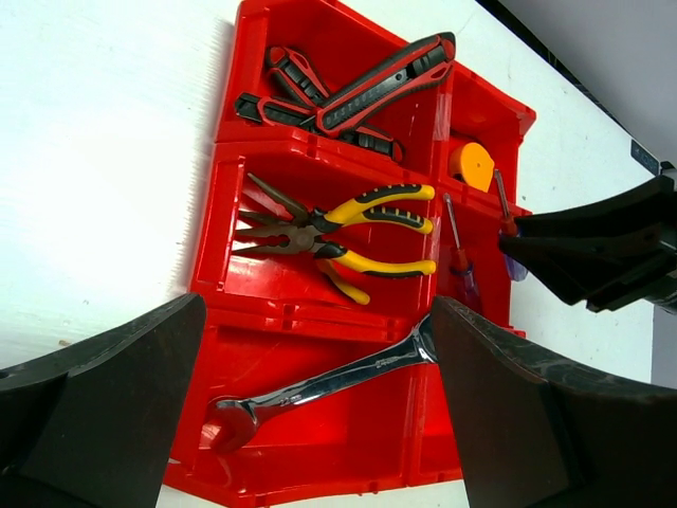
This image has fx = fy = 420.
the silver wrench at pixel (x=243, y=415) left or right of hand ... left
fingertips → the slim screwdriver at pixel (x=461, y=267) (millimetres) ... 281
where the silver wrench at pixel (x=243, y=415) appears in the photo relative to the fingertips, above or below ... below
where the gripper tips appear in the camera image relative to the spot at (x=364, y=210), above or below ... below
